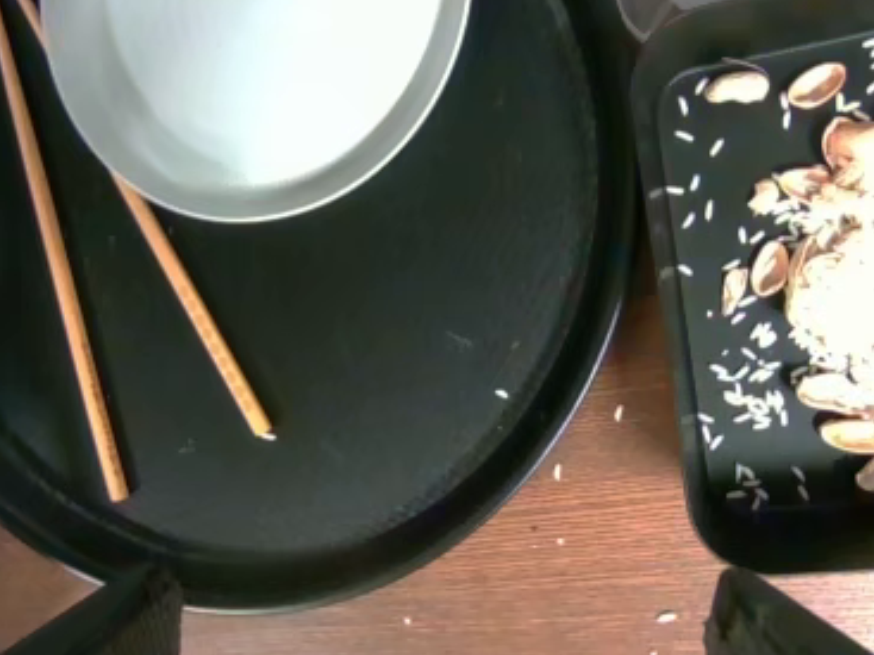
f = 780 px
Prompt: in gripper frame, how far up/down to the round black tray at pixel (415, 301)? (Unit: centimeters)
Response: down: 5.2 centimeters

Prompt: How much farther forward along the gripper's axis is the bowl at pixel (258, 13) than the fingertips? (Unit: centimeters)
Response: 27.6 centimeters

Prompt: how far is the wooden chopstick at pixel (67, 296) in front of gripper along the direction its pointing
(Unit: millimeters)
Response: 252 millimeters

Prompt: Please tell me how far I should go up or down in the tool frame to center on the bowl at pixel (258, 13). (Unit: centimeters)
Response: up: 5.5 centimeters

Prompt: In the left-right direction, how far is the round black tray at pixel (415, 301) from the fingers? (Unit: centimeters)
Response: left: 1.1 centimeters

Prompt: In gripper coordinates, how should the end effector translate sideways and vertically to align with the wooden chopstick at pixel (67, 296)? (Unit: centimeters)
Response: left: 17.1 centimeters, down: 6.4 centimeters

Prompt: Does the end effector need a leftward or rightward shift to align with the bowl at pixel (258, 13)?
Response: left

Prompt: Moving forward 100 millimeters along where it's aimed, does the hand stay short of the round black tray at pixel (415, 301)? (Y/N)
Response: Y

